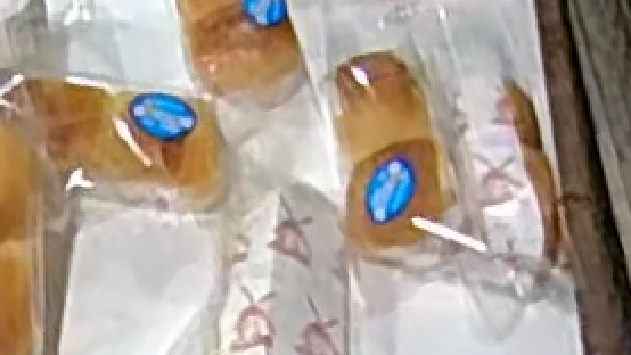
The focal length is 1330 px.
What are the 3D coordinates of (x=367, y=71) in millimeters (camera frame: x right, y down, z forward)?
(33, -67, 846)

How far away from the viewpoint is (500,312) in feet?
2.558

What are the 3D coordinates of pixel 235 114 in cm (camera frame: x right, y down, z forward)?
(-5.0, -3.9, 83.8)

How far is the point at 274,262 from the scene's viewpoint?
72.9cm

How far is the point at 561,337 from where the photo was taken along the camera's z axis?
0.774 metres

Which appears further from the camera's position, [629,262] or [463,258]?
[629,262]

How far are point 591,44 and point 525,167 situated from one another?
0.248 meters

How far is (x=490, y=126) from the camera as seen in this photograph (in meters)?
0.800

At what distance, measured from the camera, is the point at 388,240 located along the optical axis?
78.3cm

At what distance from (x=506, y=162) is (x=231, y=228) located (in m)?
0.163

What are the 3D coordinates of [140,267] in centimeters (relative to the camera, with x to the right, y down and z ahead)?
(-10.2, 5.2, 77.7)

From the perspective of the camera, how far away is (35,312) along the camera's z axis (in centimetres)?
69.8

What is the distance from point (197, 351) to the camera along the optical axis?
2.400 ft

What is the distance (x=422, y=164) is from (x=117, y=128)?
18.5 cm

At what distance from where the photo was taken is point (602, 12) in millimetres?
995

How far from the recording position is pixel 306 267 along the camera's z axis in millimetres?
739

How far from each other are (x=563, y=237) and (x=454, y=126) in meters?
0.092

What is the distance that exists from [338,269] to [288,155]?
124mm

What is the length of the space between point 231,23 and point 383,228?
18.4 cm
